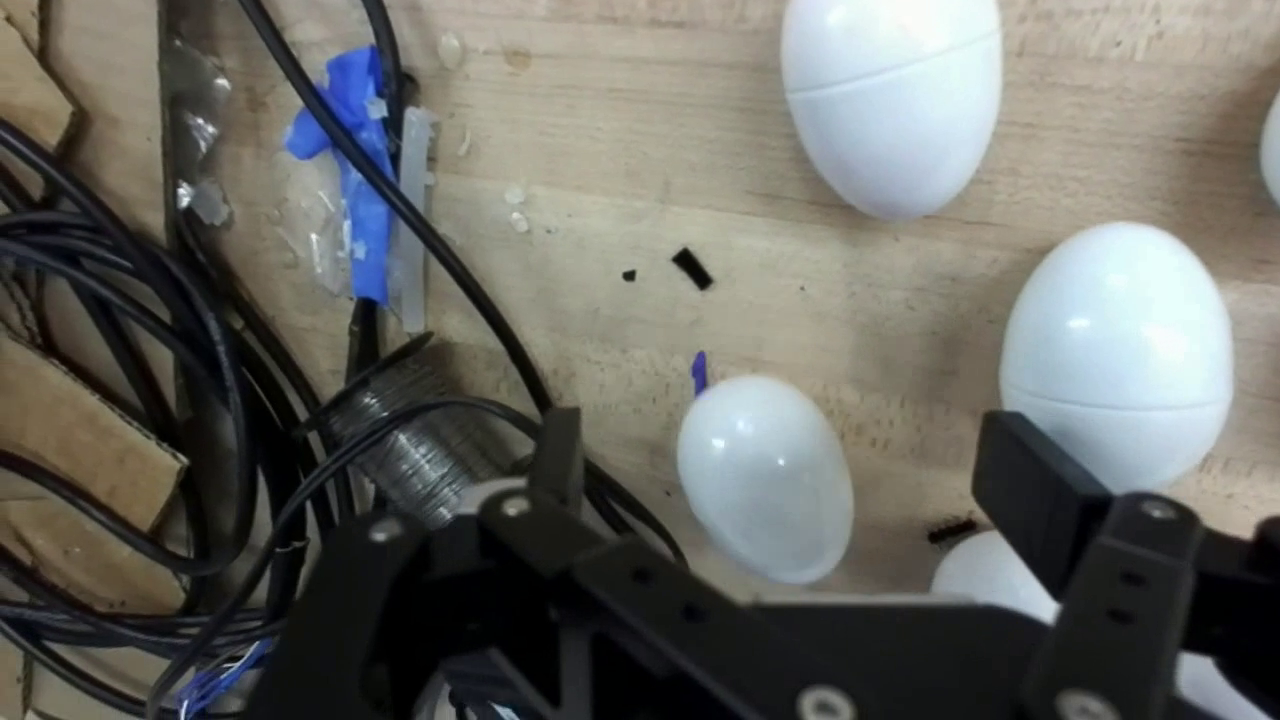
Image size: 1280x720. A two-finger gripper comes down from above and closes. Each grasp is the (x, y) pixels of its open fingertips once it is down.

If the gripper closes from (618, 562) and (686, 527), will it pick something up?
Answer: No

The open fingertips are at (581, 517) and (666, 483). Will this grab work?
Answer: Yes

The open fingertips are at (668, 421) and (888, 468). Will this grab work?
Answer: Yes

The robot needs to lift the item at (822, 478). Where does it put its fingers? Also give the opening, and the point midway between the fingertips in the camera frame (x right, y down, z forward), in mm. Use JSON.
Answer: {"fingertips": [[643, 464], [918, 433]], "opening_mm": 81, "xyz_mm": [37, 26, 213]}

